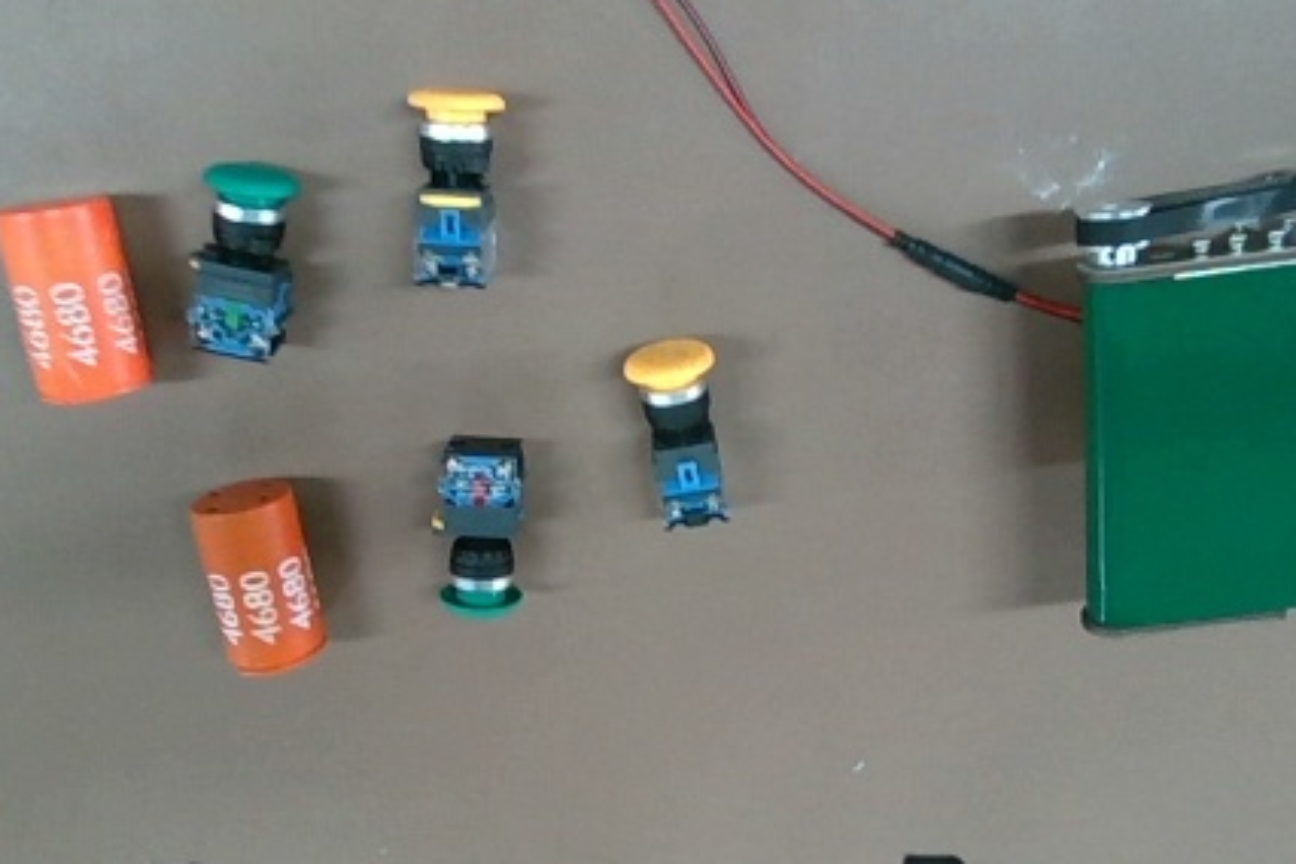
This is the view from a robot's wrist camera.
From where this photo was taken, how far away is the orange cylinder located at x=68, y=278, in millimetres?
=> 477 mm
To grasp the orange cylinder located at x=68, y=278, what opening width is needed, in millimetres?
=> 46 mm
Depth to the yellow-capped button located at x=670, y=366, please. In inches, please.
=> 19.6 in
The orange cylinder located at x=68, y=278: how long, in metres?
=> 0.082 m
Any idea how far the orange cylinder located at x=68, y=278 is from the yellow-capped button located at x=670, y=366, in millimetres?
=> 249 mm
